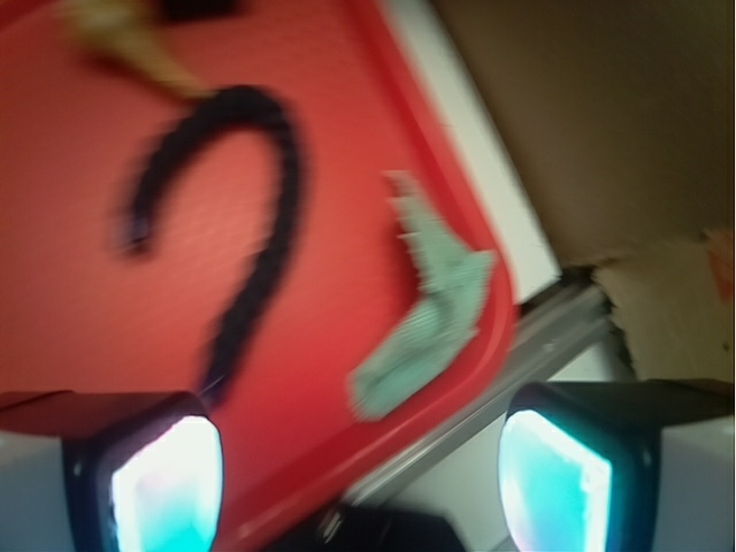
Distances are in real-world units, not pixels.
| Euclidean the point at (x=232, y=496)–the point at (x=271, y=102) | 7 inches. |
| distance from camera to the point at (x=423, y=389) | 7 inches. |
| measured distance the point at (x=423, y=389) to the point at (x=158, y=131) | 7 inches. |
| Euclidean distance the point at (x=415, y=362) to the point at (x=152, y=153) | 6 inches. |
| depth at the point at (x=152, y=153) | 6 inches. |
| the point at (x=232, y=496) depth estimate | 6 inches. |
